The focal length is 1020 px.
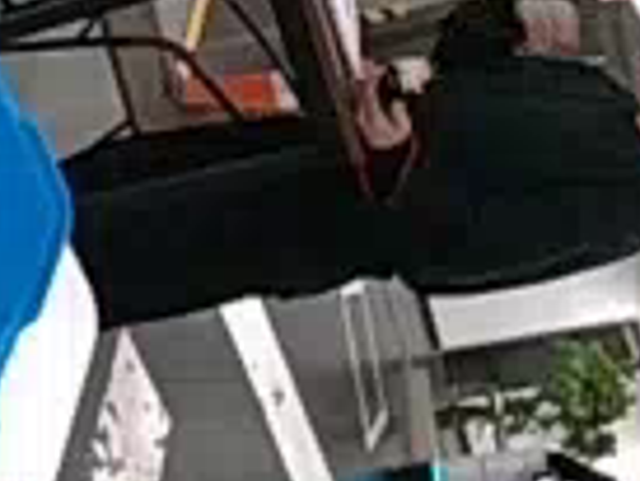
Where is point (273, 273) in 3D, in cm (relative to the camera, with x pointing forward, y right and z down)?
(154.9, -7.6, 4.7)

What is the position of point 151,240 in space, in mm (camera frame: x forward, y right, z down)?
(1533, -259, 0)

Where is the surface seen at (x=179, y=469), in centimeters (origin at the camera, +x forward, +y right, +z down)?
(335.2, -46.6, 73.6)

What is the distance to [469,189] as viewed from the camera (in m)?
1.432

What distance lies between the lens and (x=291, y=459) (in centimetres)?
481.5

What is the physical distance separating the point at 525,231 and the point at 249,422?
3000 millimetres

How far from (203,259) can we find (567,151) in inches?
21.23

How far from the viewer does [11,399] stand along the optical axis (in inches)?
28.56

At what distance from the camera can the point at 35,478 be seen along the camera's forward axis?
74.1cm

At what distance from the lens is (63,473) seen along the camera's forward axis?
250.2 cm

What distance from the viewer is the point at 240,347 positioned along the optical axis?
4.427m

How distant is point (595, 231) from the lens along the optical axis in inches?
56.92

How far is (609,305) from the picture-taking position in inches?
347.46

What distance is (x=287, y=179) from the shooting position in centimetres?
151.8

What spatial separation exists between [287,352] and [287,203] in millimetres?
3725
